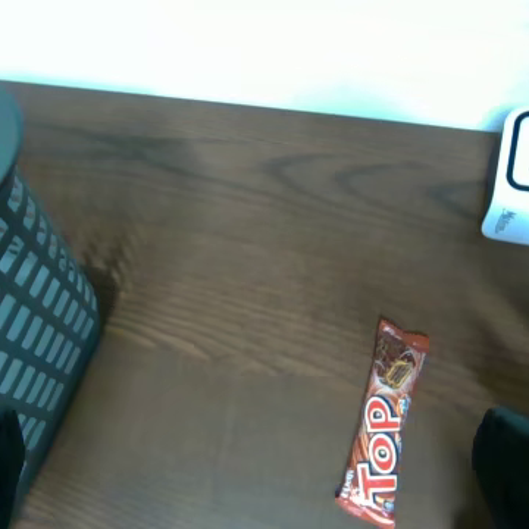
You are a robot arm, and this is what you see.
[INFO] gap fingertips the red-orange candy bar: 370mm.
